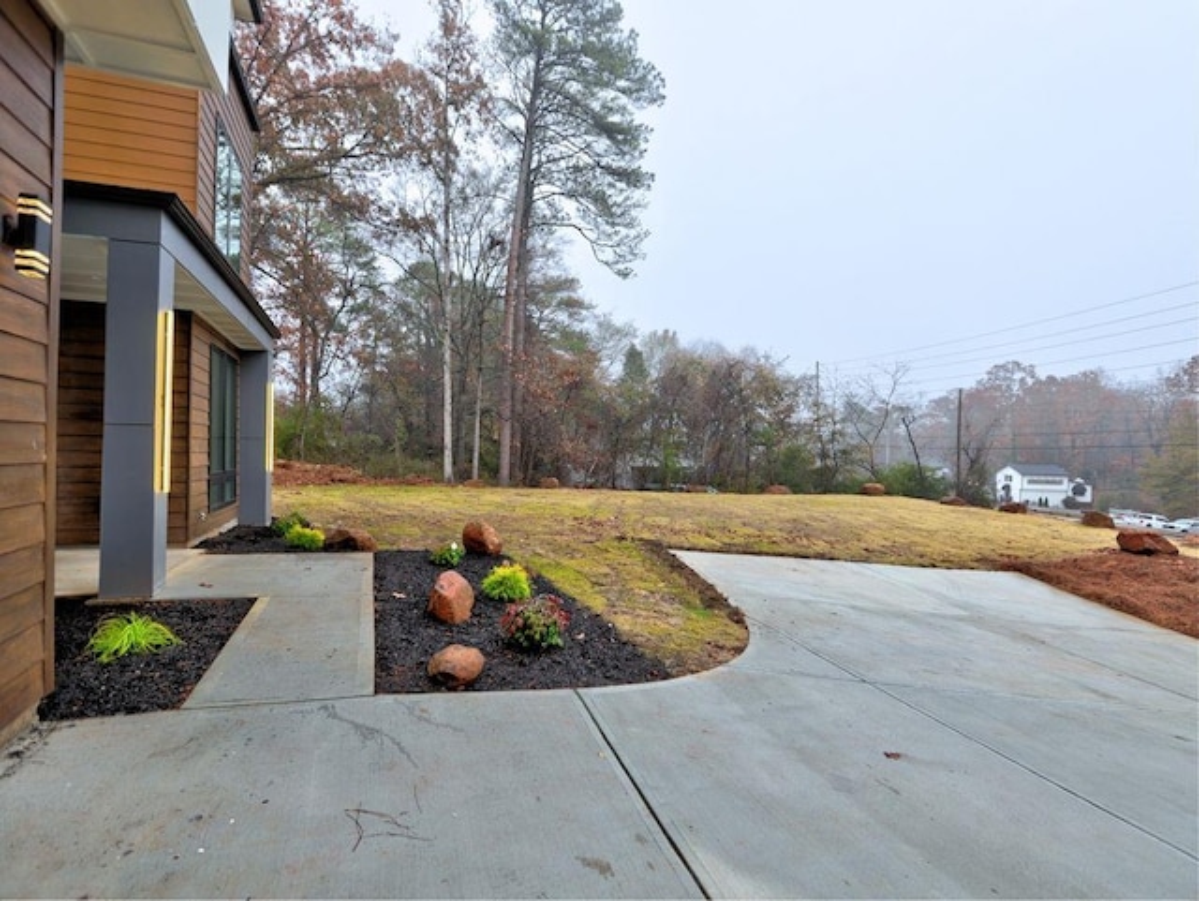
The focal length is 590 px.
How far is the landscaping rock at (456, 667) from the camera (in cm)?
301.4
